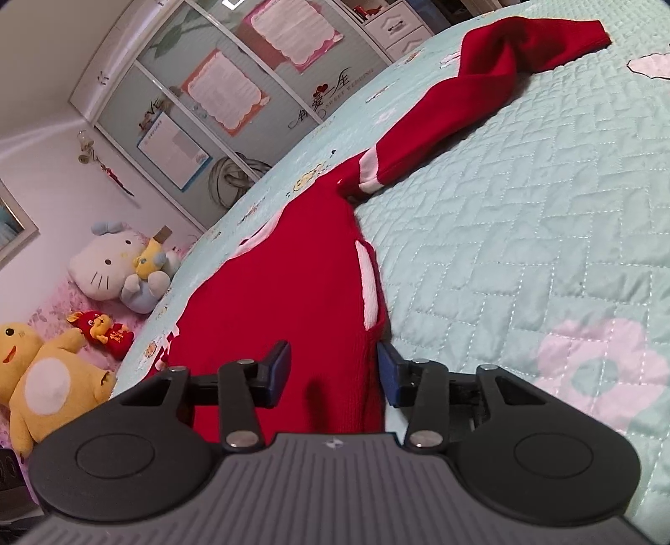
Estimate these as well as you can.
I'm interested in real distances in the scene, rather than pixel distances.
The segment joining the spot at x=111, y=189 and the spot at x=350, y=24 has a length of 2163 millimetres.
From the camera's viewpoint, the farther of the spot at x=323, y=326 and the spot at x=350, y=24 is the spot at x=350, y=24.
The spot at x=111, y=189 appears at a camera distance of 1906 millimetres.
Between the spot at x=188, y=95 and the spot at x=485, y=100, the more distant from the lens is the spot at x=188, y=95.
